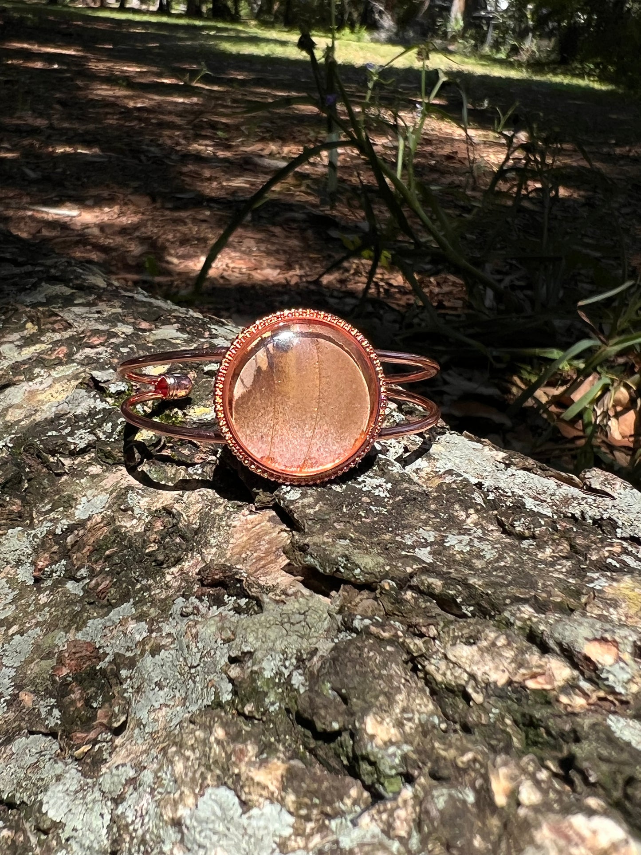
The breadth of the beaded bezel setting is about thirty-one millimetres.
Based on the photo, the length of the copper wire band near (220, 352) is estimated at sixty-one millimetres.
